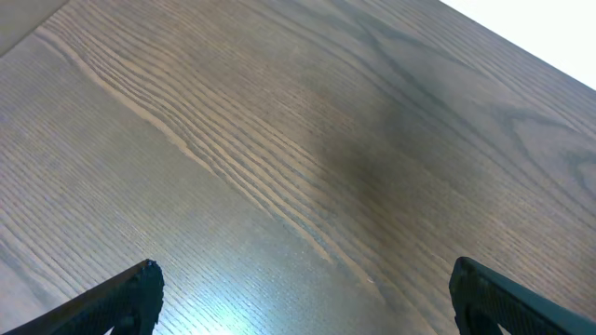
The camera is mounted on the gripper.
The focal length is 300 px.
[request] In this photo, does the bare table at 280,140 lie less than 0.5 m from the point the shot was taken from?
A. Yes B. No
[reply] A
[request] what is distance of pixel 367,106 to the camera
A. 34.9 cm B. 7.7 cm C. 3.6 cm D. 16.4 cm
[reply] A
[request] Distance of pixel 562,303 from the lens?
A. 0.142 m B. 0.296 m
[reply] B
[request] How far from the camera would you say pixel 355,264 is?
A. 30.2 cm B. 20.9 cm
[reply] A
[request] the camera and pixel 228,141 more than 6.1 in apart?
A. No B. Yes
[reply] B
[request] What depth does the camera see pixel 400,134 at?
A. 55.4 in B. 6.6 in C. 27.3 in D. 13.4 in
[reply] D
